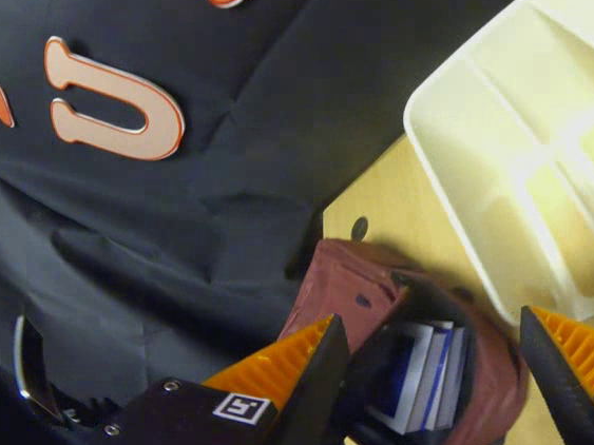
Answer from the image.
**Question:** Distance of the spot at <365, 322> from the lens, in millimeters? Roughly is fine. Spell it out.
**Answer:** Three hundred ninety-nine millimetres

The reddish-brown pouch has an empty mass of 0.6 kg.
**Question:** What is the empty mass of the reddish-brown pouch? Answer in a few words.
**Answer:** 0.6 kg

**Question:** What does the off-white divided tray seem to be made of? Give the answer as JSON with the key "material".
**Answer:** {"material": "plastic"}

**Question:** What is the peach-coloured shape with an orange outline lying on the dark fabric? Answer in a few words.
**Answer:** A letter U

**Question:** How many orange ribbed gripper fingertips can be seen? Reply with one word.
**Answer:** Two

